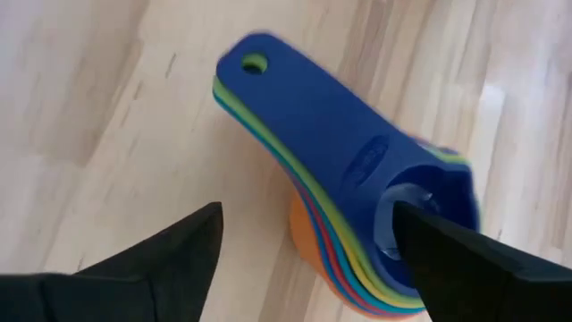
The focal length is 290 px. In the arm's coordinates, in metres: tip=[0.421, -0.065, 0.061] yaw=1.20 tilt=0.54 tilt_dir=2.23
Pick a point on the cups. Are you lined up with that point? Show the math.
Cups: pixel (357, 206)
Where the gripper would land: (310, 211)
Offset right in the picture ≈ 0.015 m
Offset up in the picture ≈ 0.002 m
Picture right, in the arm's axes = (cos(yaw), sin(yaw)) = (cos(1.20), sin(1.20)) = (0.362, 0.932)
Picture up, in the arm's axes = (-sin(yaw), cos(yaw)) = (-0.932, 0.362)
Move = offset right · picture right + offset up · picture up = 0.015 · (0.362, 0.932) + 0.002 · (-0.932, 0.362) = (0.004, 0.015) m
New position = tip + move = (0.421, -0.065) + (0.004, 0.015) = (0.425, -0.050) m
Distance to move = √(0.004² + 0.015²) = 0.016 m
Lined up (within 0.02 m)? 0.016 < 0.02, so yes
